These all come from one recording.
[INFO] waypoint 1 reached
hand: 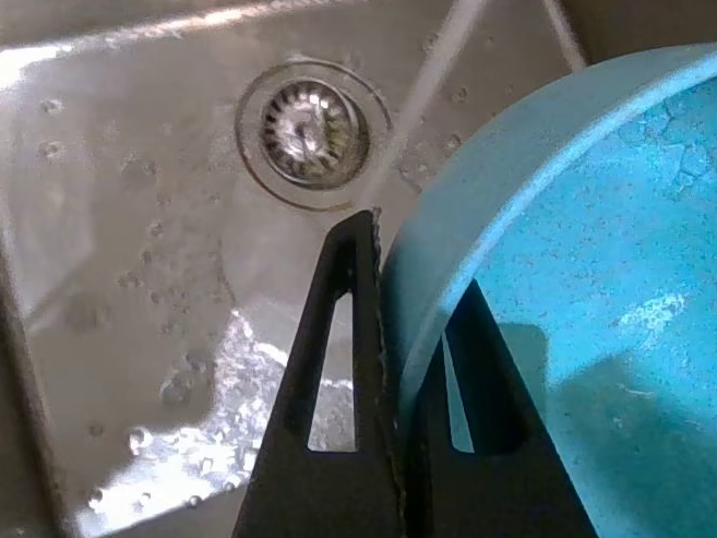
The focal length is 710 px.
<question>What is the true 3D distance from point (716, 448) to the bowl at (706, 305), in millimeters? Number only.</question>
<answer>32</answer>
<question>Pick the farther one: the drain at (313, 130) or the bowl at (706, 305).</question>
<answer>drain</answer>
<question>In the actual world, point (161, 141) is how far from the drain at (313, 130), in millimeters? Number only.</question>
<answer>107</answer>
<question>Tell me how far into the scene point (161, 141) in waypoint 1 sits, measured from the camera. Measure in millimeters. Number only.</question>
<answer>480</answer>
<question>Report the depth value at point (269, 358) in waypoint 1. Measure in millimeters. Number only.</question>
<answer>467</answer>
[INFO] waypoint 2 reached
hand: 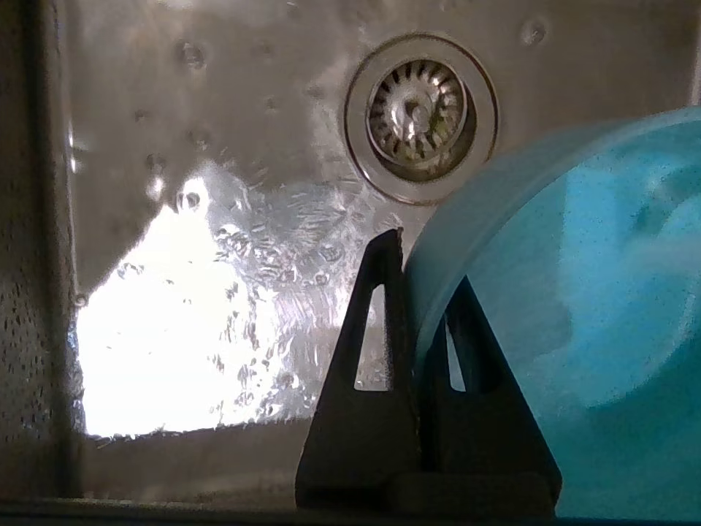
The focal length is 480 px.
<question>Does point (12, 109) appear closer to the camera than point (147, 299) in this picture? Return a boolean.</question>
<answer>true</answer>
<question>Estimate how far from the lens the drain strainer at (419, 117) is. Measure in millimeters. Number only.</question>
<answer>332</answer>
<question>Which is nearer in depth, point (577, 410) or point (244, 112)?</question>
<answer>point (577, 410)</answer>
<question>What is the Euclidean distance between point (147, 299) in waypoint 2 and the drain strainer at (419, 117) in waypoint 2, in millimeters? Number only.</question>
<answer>217</answer>
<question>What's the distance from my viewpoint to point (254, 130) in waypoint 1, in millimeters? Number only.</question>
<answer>501</answer>
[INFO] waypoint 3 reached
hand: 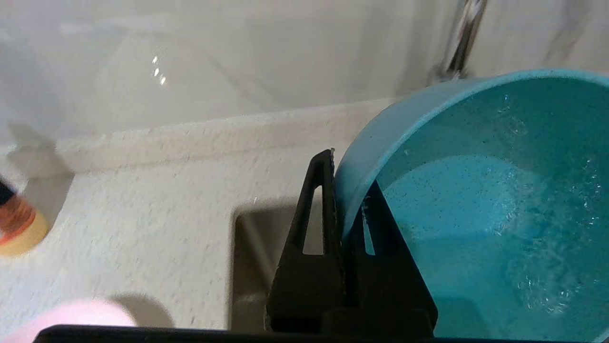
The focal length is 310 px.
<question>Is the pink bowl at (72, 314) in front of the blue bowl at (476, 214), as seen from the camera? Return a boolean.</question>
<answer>false</answer>
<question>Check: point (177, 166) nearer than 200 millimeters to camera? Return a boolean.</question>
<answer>false</answer>
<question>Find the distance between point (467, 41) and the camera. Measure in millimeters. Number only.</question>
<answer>314</answer>
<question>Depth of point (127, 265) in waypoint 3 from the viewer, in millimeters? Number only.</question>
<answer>305</answer>
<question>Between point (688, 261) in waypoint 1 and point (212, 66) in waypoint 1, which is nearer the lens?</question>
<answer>point (688, 261) in waypoint 1</answer>
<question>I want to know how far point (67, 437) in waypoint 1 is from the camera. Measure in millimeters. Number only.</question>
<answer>418</answer>
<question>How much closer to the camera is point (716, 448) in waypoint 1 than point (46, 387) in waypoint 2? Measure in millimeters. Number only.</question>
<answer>116</answer>
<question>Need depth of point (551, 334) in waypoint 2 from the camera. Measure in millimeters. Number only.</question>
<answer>157</answer>
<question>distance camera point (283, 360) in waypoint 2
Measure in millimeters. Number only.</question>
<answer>335</answer>
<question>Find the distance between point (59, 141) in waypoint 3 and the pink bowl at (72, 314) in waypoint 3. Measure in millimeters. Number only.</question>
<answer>247</answer>
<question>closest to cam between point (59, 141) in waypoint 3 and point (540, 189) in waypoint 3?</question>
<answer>point (540, 189) in waypoint 3</answer>
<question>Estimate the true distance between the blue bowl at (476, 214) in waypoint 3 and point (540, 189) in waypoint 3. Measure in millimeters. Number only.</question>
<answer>30</answer>
